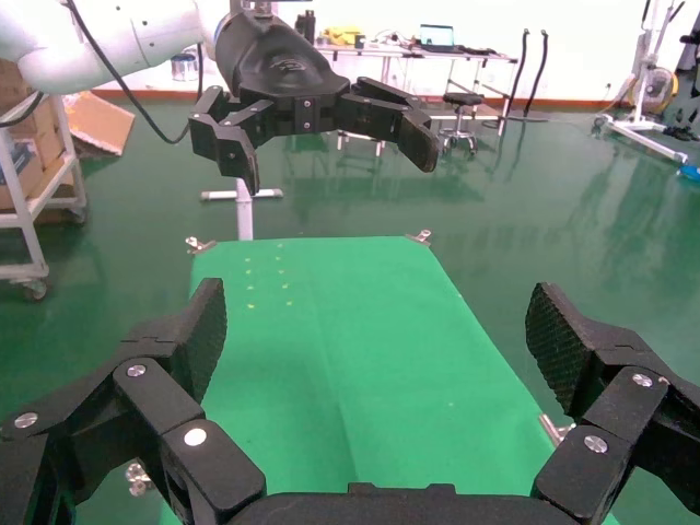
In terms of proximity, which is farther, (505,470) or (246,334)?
(246,334)

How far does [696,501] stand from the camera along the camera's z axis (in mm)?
94

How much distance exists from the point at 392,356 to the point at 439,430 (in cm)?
18.5

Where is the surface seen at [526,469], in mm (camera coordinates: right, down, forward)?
(261, 307, 699)

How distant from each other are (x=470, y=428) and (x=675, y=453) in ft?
2.37

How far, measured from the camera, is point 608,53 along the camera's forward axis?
15.042 ft

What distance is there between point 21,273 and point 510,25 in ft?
14.00

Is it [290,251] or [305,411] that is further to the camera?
[290,251]

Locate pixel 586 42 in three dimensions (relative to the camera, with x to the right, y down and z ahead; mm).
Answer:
(2240, -2087, 4503)

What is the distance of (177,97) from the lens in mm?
4370

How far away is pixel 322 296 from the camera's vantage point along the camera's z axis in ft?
3.54

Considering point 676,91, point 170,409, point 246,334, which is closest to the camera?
point 170,409

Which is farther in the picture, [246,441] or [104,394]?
[246,441]

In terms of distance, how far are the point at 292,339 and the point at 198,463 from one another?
35.18 inches

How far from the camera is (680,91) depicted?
4.20m

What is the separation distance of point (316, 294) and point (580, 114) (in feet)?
15.70

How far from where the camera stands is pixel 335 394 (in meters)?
0.83

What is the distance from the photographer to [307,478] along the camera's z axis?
69.2cm

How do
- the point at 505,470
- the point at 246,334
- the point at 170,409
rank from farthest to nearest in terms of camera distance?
the point at 246,334, the point at 505,470, the point at 170,409

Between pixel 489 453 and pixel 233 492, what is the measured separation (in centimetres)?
73.8

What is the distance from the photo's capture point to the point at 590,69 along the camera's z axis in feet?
15.26

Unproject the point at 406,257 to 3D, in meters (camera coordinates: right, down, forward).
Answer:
(0.143, -0.012, 1.215)

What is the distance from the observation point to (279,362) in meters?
0.90
